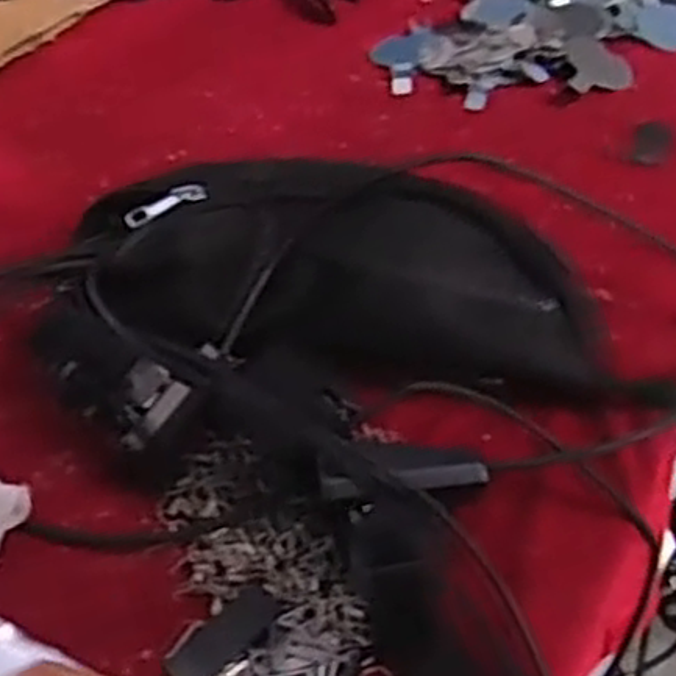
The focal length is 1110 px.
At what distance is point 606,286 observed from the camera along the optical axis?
638 millimetres

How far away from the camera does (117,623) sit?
0.461 metres

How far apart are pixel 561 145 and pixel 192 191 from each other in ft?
0.998

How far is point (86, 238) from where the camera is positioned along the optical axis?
574mm

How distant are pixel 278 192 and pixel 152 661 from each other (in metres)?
0.234

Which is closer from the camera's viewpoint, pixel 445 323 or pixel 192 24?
pixel 445 323

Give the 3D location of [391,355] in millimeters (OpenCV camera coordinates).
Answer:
(26, 9, 553)

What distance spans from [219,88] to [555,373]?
36.6cm

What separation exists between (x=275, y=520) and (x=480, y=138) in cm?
37.5

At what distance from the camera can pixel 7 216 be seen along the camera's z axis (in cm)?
69.5

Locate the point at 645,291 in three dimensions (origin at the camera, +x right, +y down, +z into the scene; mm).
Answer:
(172, -26, 629)

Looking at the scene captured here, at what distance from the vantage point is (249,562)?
0.480 metres

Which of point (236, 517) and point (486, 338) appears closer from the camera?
point (236, 517)

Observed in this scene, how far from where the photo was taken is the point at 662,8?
2.875 feet

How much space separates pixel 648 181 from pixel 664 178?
0.035ft

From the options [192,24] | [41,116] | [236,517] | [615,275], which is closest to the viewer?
[236,517]

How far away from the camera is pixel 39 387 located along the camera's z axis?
21.81 inches

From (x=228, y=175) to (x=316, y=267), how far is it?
0.063m

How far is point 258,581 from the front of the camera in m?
0.474

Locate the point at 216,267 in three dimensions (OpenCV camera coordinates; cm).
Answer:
(-6.1, -3.5, 55.8)

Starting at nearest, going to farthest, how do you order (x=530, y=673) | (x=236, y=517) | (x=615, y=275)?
(x=530, y=673), (x=236, y=517), (x=615, y=275)

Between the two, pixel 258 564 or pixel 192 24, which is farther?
pixel 192 24

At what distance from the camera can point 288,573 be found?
47.6 cm
